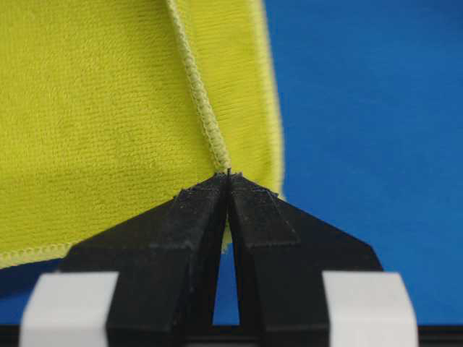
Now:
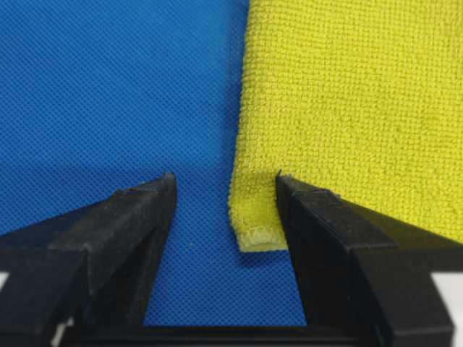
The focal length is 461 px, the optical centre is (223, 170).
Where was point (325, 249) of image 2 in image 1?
on the gripper
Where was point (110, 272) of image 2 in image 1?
on the gripper
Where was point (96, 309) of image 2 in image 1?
on the gripper
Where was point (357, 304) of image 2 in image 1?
on the gripper
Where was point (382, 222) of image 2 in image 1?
on the gripper
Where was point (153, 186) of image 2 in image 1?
on the gripper
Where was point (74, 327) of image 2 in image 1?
on the gripper
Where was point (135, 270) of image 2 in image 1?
on the gripper
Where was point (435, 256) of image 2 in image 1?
on the gripper
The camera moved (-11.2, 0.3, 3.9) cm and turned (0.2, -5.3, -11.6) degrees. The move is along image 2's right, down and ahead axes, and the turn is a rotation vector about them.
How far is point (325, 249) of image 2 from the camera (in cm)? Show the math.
Same point in image 1: it moves with the camera, so can't triangulate
Depth by eye ≈ 10.9 cm
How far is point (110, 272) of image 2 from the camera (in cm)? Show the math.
Same point in image 1: it moves with the camera, so can't triangulate
Depth by eye ≈ 10.0 cm
